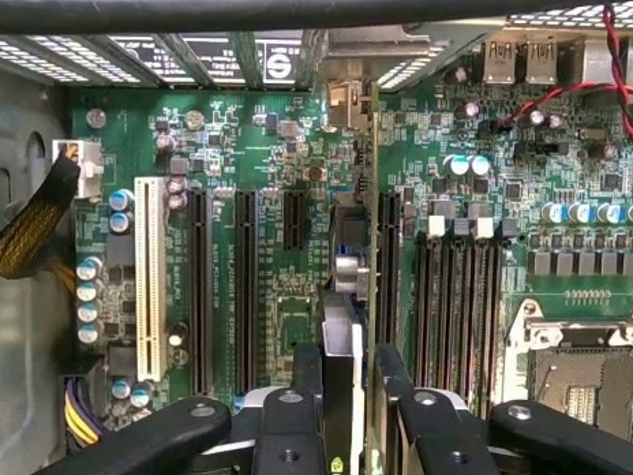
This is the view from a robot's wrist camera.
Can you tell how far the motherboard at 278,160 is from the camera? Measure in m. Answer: The motherboard at 278,160 sits about 0.234 m away.
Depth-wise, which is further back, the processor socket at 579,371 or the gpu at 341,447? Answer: The processor socket lies farther out.
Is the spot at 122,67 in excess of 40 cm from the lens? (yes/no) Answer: no
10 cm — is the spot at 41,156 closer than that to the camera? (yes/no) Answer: no
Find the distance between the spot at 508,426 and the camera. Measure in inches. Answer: Around 4.1 in.
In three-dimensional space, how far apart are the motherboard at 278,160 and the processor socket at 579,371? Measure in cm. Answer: 16.9 cm
